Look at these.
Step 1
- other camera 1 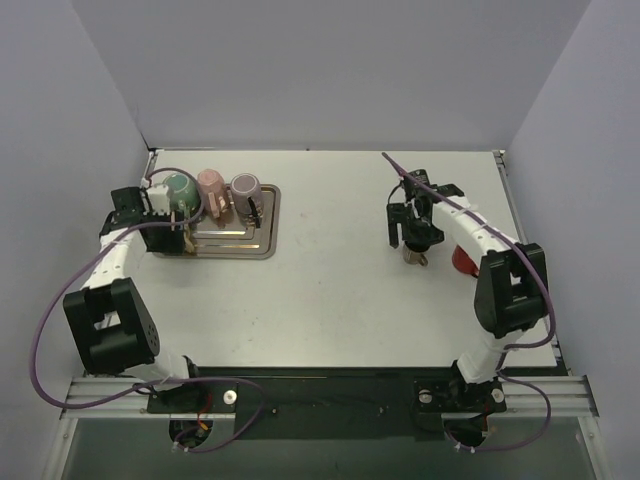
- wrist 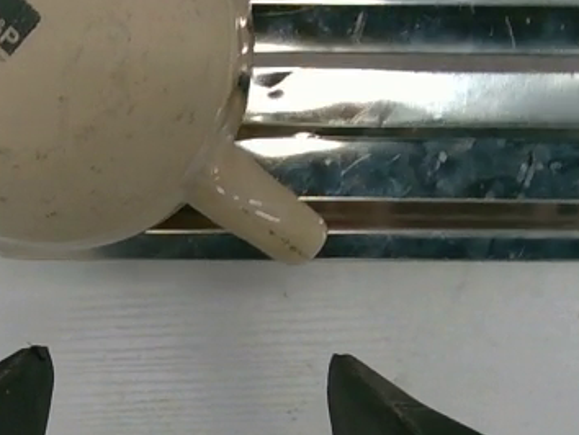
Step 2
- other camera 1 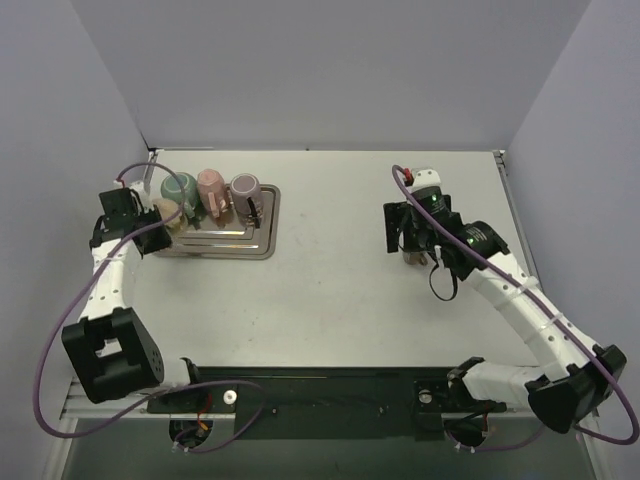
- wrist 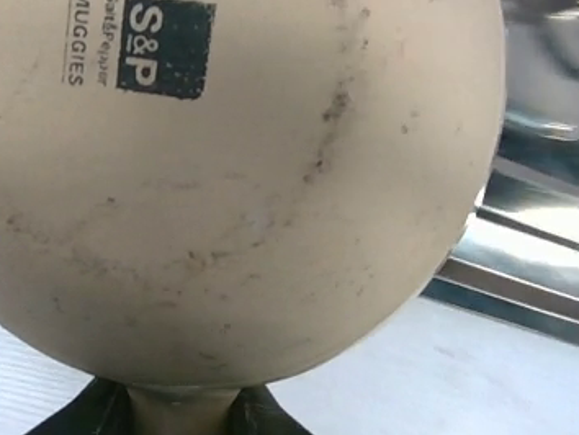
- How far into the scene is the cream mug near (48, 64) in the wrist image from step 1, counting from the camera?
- Roughly 13.1 cm from the viewpoint.
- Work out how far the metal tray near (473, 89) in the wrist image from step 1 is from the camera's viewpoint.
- About 23.2 cm.
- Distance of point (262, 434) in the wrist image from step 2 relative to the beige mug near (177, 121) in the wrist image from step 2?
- About 4.6 cm apart.
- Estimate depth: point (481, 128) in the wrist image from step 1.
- Its depth is about 23.4 cm.
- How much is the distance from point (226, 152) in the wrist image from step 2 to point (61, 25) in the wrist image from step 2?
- It comes to 2.5 cm.
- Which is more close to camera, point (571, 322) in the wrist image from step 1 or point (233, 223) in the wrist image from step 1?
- Point (233, 223) in the wrist image from step 1.
